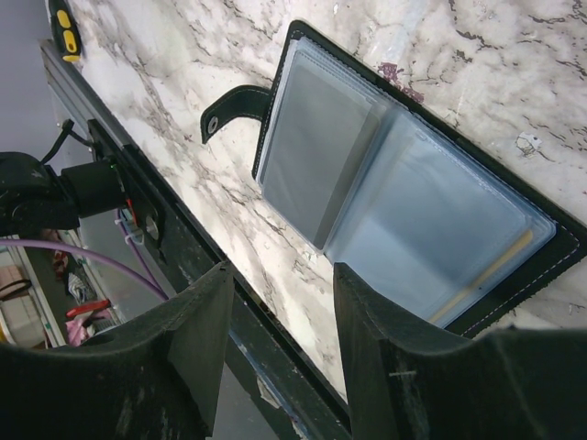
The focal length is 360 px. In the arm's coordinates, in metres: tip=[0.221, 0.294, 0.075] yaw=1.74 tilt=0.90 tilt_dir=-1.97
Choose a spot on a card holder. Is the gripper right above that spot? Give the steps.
Card holder: at (388, 192)
Going straight down, the gripper lands at: (358, 231)
Gap right in the picture: about 0.014 m
Gap up in the picture: about 0.025 m
Picture right, in the arm's axes = (cos(yaw), sin(yaw)) = (cos(1.74), sin(1.74)) = (-0.168, 0.986)
Picture up, in the arm's axes = (-sin(yaw), cos(yaw)) = (-0.986, -0.168)
Move = gap right * picture right + gap up * picture up = 0.014 * (-0.168, 0.986) + 0.025 * (-0.986, -0.168) = (-0.027, 0.010) m
New position = tip + move = (0.221, 0.294) + (-0.027, 0.010) = (0.194, 0.304) m
Length of the move = sqrt((-0.027)^2 + 0.010^2) = 0.029 m
Lined up (within 0.02 m)? 0.029 >= 0.02, so no
